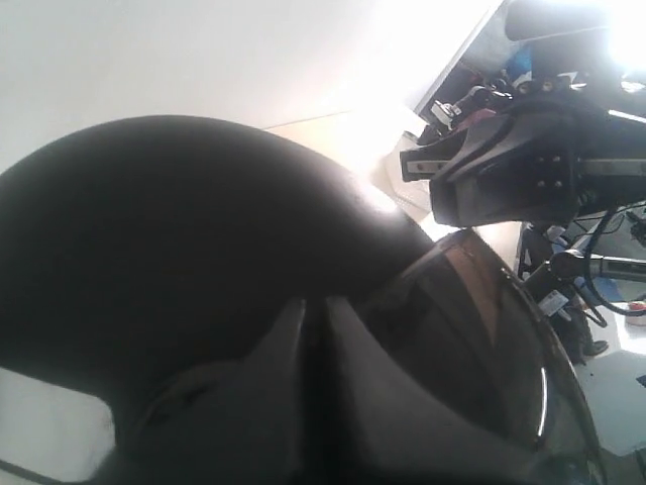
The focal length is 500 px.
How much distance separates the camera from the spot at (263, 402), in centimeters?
7.0 cm
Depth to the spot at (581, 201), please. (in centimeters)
22.2 cm
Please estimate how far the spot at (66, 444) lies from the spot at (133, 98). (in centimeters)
61.6 cm
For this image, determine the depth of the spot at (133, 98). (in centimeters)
66.1 cm
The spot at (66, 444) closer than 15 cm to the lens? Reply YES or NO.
YES
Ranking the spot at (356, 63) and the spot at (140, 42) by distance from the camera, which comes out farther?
the spot at (356, 63)
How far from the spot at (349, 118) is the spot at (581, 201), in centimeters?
116.8 cm
